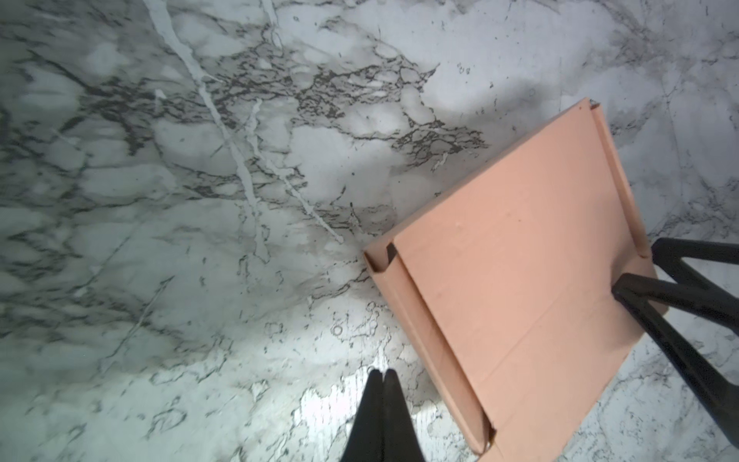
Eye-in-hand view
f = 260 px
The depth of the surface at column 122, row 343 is 11.4 cm.
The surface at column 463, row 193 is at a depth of 11.7 cm.
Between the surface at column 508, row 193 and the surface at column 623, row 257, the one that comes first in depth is the surface at column 508, row 193.
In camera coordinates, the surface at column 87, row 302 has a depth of 11.0 cm.
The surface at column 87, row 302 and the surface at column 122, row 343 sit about 2.2 cm from each other.
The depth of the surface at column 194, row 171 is 12.2 cm.
